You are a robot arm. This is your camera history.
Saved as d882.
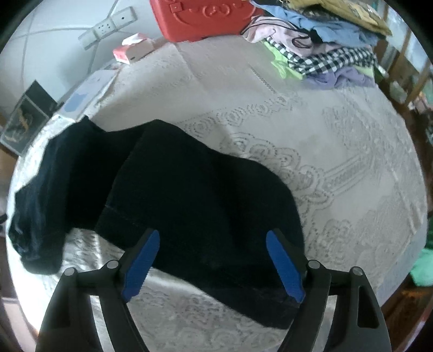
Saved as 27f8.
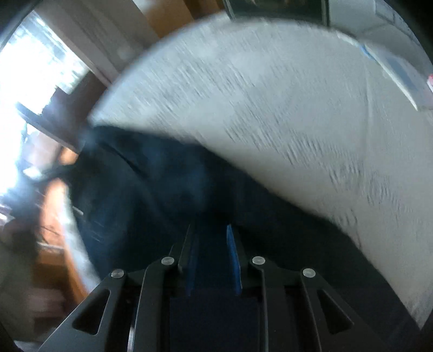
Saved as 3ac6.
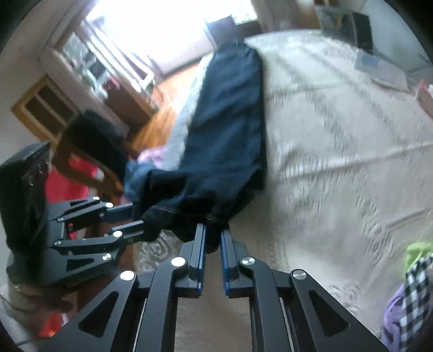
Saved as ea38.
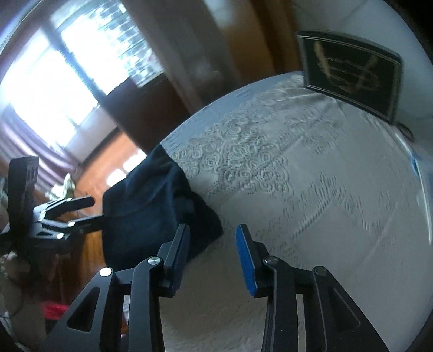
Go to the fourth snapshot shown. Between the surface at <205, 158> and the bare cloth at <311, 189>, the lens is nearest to the bare cloth at <311, 189>.
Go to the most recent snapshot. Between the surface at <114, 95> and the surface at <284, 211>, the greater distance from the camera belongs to the surface at <114, 95>.
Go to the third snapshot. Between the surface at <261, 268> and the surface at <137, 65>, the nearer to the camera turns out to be the surface at <261, 268>.
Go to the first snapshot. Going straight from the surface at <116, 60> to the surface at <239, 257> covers 0.64 metres.
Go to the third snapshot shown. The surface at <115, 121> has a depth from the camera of 2.59 metres.
